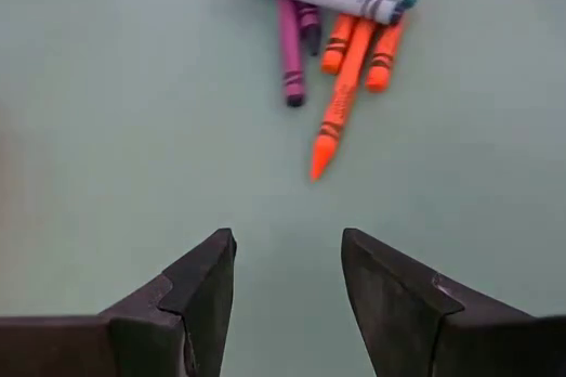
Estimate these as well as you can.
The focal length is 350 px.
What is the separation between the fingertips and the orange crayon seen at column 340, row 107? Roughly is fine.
0.07 metres
